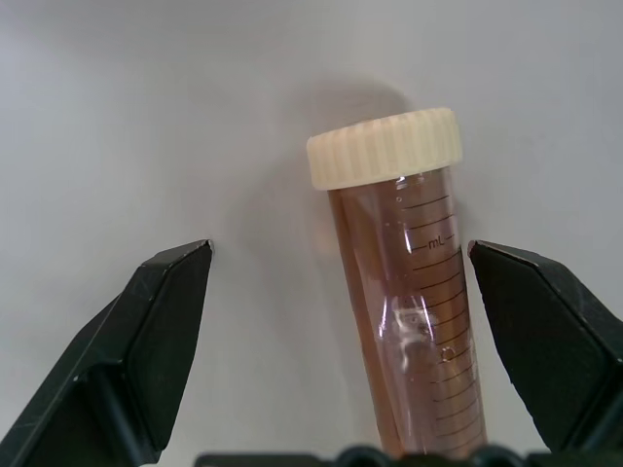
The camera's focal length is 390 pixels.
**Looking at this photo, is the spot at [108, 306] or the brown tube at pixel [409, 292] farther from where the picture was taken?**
brown tube at pixel [409, 292]

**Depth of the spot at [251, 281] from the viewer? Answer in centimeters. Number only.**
10.9

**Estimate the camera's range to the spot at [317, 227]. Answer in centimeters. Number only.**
10.8

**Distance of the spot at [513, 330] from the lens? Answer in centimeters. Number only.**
8.2

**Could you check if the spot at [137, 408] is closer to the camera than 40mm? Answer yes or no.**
no

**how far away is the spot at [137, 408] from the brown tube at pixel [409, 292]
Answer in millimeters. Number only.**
60

